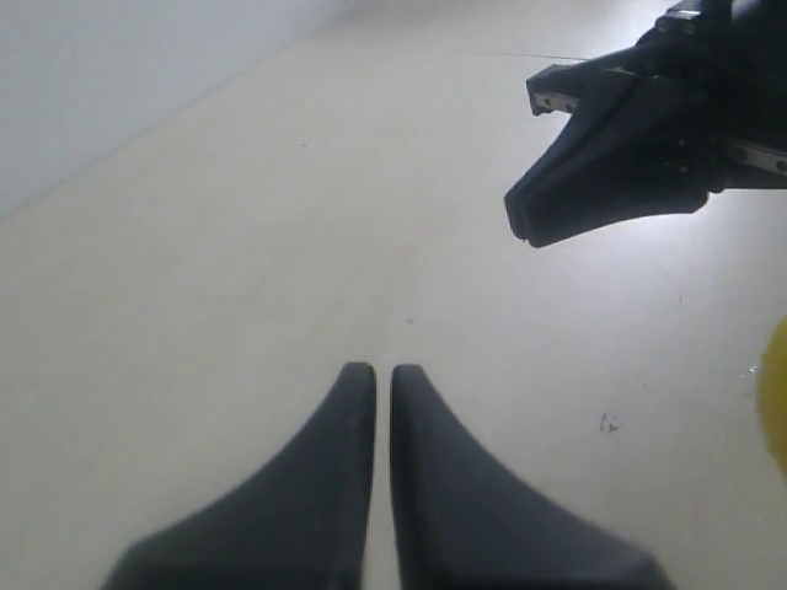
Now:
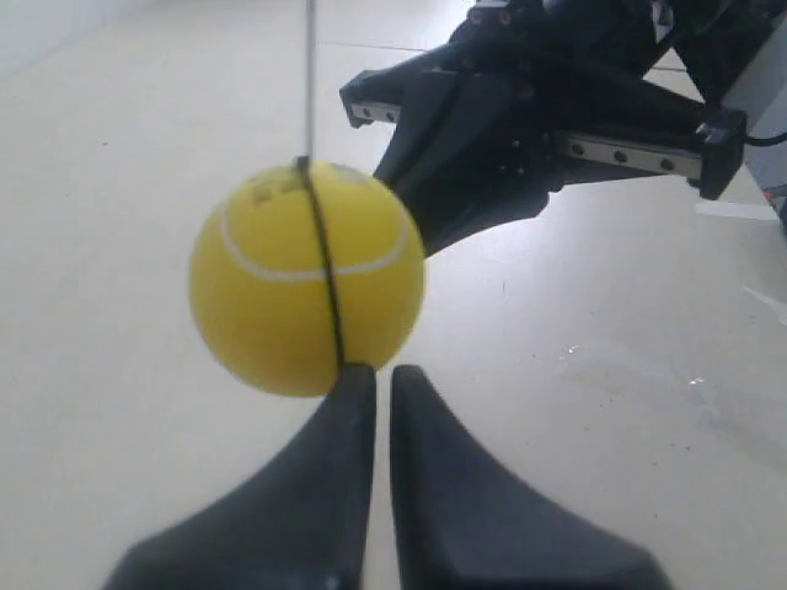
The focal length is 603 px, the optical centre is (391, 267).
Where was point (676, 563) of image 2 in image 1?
out of view
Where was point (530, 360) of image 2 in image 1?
[707, 375]
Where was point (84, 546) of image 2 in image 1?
hidden
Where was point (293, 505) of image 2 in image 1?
on the gripper
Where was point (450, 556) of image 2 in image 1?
on the gripper
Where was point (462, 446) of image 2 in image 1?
on the gripper
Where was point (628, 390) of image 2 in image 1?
out of view
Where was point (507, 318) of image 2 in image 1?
[684, 331]
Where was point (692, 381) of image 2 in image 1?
out of view
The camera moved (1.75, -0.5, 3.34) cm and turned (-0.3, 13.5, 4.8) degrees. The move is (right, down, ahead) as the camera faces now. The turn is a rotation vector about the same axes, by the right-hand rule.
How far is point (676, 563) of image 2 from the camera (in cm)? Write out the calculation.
In image 1: out of view, so can't triangulate
Depth ≈ 23.6 cm
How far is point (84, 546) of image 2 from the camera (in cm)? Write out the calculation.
In image 1: hidden, so can't triangulate
Depth ≈ 24.8 cm
